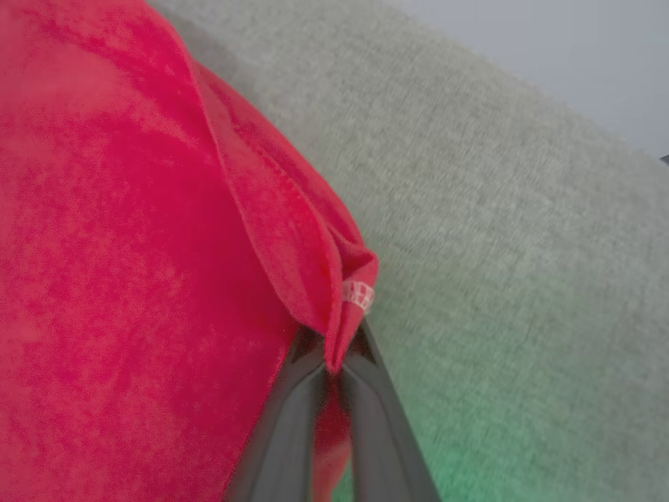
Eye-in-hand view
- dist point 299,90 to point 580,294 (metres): 0.12
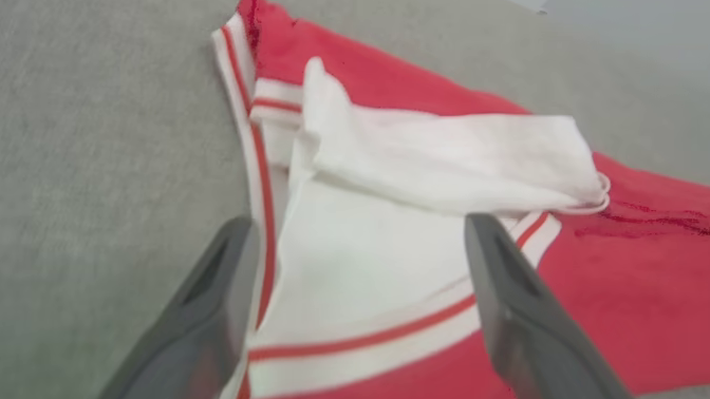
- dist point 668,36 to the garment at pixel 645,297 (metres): 0.86
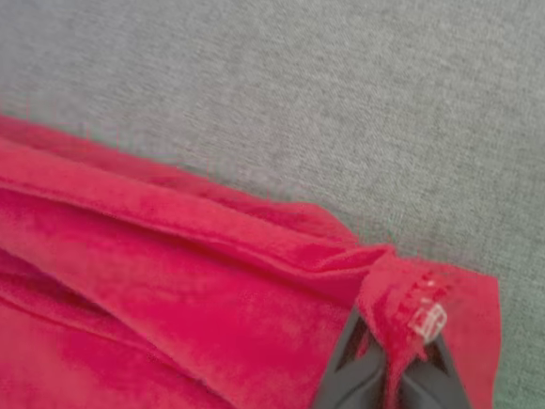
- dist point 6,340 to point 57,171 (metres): 0.05
